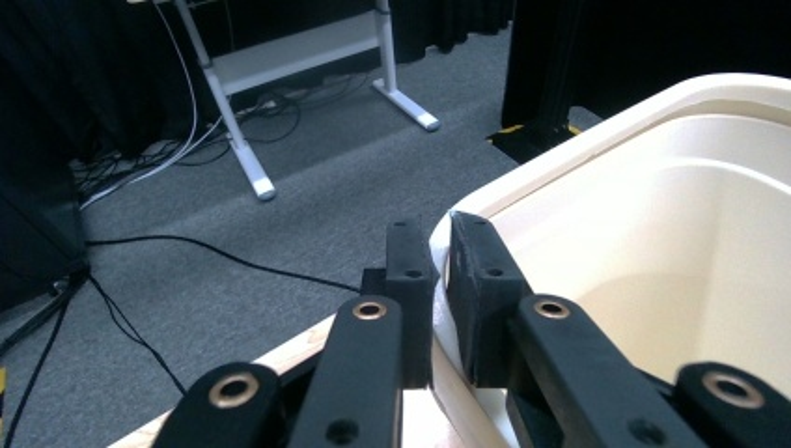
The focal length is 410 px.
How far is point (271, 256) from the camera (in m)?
1.323
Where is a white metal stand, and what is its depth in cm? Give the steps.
Pixel: (260, 64)
Endpoints: (217, 101), (391, 29)
Size in the image = √((391 − 217)² + (101 − 29)²) = 188 px
Actual size ≈ 78.5 cm
Depth = focal length × actual size ÷ size in the image = 410 × 78.5 ÷ 188 = 171.2 cm
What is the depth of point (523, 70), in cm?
140.6
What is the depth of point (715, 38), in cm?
103.8
